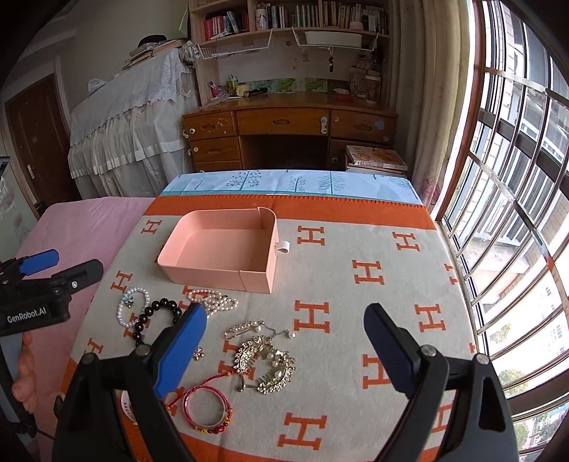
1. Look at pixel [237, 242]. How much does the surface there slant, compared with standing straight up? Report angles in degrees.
About 89 deg.
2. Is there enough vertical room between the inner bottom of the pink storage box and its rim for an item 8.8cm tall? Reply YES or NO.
NO.
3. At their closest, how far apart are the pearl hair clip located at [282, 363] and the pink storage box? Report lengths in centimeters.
About 4.1cm.
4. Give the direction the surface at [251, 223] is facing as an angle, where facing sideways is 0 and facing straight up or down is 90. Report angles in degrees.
About 4 deg.
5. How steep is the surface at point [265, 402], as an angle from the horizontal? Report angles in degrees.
About 0 deg.
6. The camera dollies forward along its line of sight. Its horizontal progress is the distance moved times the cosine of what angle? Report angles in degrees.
About 44 deg.
